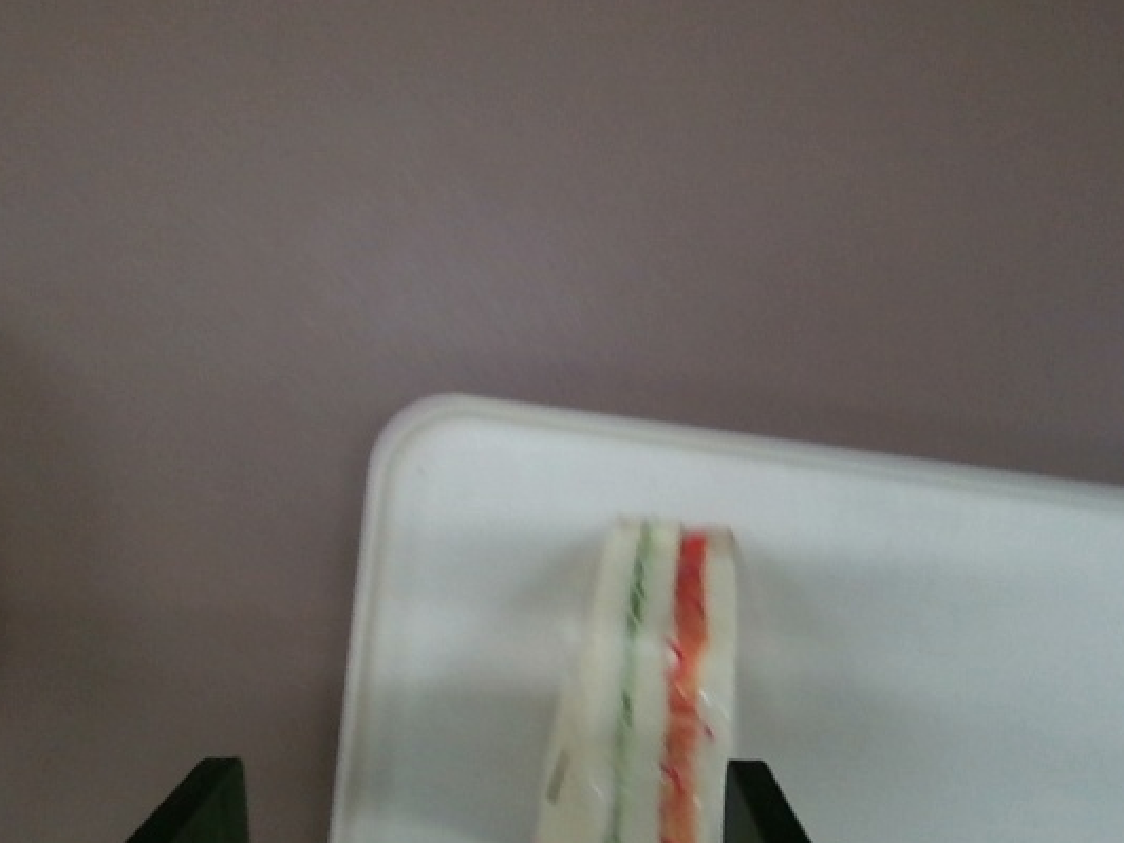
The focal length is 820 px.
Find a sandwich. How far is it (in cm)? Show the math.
Position in the image: (649, 734)
Endpoints: (554, 722), (731, 739)
Span in the image = √((731 − 554)² + (739 − 722)²) = 178 px
True span ≈ 6.5 cm
Distance from the camera = focal length × true span ÷ span in the image = 820 × 6.5 ÷ 178 = 29.9 cm
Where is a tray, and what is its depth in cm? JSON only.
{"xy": [970, 689], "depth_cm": 33.0}
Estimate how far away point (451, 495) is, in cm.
32.7
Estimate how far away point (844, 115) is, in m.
0.308
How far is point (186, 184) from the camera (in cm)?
31.9
